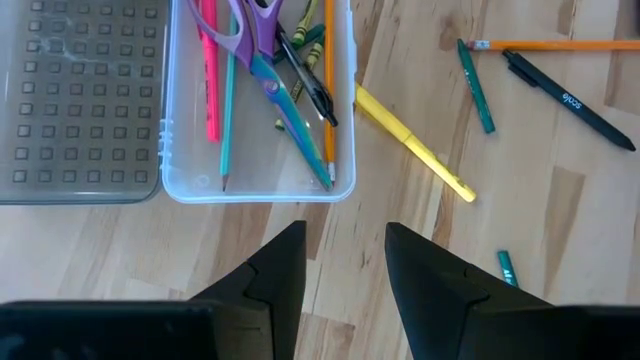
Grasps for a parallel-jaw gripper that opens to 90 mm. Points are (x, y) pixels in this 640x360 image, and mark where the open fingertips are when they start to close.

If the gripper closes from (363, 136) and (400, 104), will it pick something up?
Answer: Yes

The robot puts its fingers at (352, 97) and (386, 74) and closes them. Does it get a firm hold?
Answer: No

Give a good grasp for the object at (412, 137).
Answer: [[377, 142], [409, 117]]

